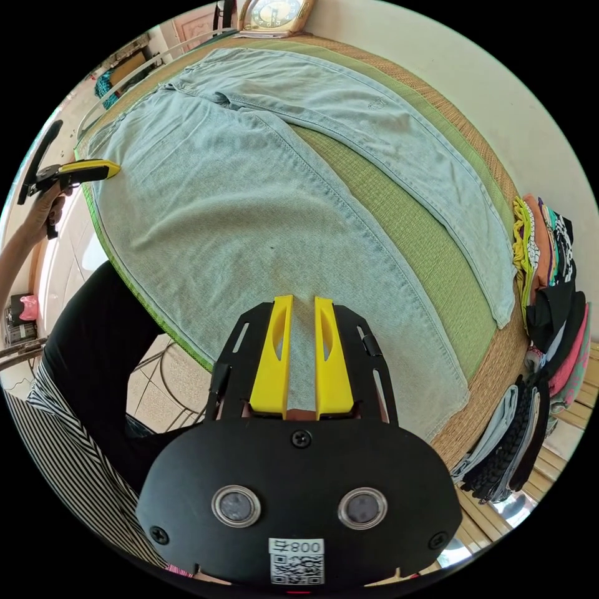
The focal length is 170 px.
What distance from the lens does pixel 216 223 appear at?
149 millimetres

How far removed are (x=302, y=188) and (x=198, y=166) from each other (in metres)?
0.130

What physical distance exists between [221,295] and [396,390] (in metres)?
0.219

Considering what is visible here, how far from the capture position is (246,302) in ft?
0.515

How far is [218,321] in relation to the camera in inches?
6.12

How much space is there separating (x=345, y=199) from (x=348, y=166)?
0.182 ft

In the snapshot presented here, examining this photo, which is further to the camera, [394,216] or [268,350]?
[394,216]

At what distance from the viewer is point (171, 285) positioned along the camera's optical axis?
14.9cm

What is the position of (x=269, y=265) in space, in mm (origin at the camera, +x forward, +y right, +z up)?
(155, -26, 34)

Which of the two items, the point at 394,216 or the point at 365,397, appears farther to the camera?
the point at 394,216

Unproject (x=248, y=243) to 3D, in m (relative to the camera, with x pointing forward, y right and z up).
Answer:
(0.153, -0.047, 0.056)

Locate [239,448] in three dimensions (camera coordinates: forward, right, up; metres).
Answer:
(0.040, -0.018, -0.044)

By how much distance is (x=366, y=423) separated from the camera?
0.047 metres

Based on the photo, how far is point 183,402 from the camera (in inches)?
31.79

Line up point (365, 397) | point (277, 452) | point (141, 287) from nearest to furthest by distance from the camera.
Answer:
point (277, 452) → point (365, 397) → point (141, 287)

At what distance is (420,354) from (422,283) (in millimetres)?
85

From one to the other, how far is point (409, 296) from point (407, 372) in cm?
8.9

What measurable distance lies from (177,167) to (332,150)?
0.195m

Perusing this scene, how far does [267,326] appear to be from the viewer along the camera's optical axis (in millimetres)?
92

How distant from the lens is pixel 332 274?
0.528 feet

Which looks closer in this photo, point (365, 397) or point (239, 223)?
point (365, 397)

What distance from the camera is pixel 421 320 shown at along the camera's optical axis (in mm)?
173

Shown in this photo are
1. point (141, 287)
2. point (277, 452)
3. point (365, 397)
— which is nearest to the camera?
point (277, 452)
